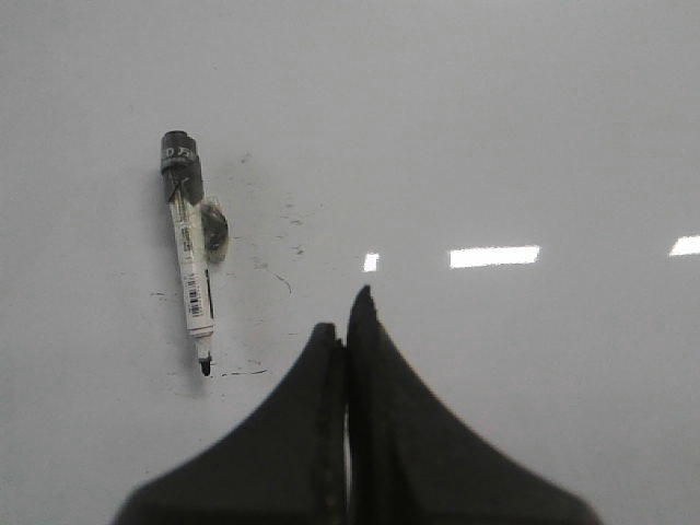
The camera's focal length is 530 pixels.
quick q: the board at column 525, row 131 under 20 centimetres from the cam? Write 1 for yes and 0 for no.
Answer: 0
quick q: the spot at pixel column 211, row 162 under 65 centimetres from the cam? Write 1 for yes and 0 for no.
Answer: 1
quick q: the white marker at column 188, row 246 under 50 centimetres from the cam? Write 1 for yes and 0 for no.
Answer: 1
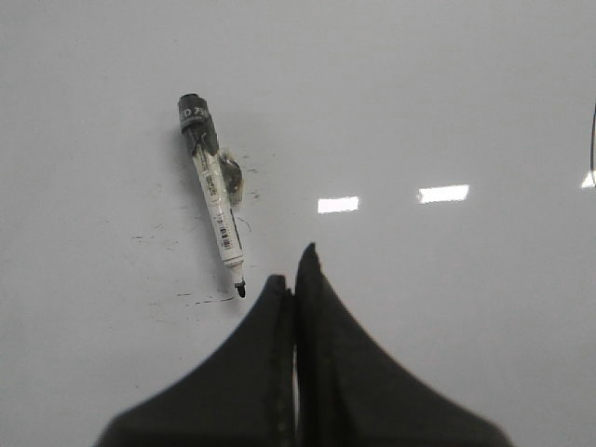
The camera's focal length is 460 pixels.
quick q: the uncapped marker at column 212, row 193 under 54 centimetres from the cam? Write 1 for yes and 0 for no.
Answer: 1
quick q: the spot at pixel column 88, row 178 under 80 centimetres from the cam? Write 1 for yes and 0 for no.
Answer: 1
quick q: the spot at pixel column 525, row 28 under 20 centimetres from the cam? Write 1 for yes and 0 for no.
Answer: 0
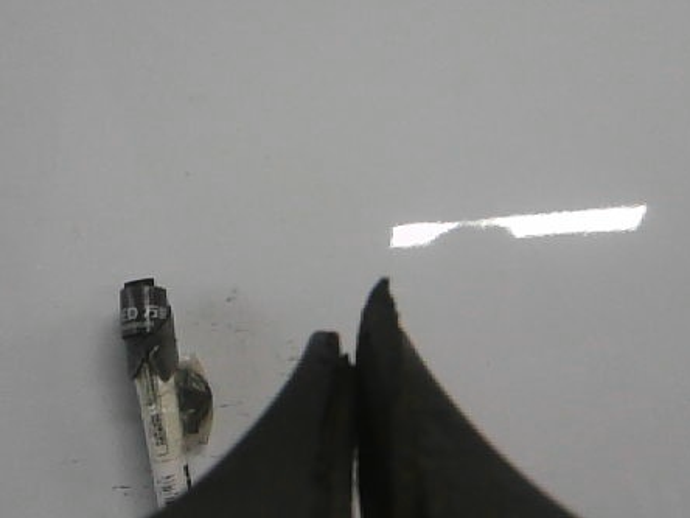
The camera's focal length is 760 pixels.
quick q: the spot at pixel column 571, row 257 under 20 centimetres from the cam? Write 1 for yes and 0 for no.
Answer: 0
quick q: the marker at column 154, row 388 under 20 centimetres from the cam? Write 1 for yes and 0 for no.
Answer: 0
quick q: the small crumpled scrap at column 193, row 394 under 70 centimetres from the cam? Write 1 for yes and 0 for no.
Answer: 1
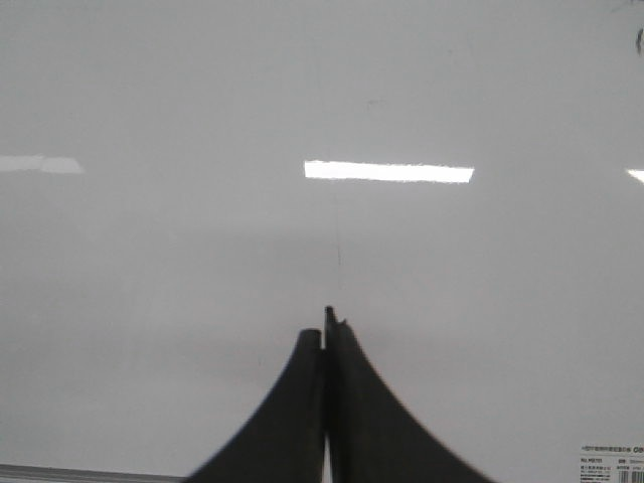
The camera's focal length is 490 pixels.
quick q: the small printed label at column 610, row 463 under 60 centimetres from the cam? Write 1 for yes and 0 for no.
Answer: 1
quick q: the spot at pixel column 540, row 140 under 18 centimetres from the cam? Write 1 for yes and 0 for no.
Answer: 0
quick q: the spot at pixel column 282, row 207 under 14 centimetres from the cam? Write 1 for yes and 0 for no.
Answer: 0
